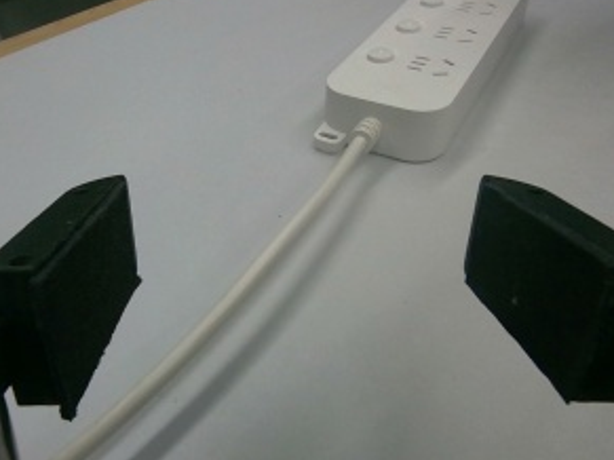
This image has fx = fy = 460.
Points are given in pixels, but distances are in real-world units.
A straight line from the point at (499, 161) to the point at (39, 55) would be 0.374 m long.
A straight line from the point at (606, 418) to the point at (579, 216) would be 0.097 m long.
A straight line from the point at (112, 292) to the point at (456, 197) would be 0.177 m long.
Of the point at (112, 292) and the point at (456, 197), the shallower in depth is the point at (112, 292).
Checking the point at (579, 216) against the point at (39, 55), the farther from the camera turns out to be the point at (39, 55).
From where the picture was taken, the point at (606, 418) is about 0.151 m away.
